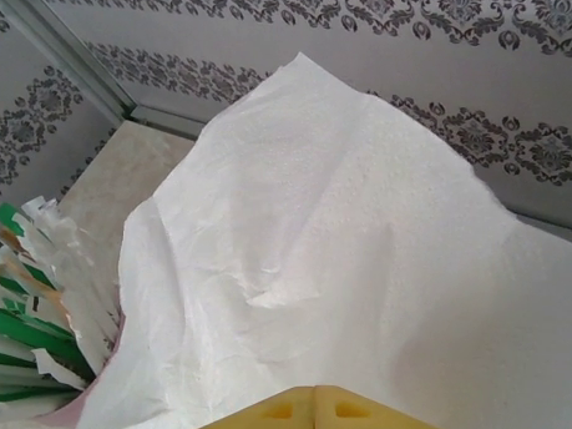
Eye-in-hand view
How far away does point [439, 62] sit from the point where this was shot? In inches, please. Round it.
Approximately 14 inches
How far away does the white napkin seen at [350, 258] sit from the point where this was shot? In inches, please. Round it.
Approximately 5 inches
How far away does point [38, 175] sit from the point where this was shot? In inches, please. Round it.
Approximately 29 inches
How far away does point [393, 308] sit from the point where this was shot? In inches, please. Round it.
Approximately 5 inches
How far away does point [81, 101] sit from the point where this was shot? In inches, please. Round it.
Approximately 30 inches
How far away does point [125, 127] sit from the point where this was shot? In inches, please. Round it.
Approximately 29 inches
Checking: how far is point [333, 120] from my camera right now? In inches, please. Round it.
Approximately 7 inches
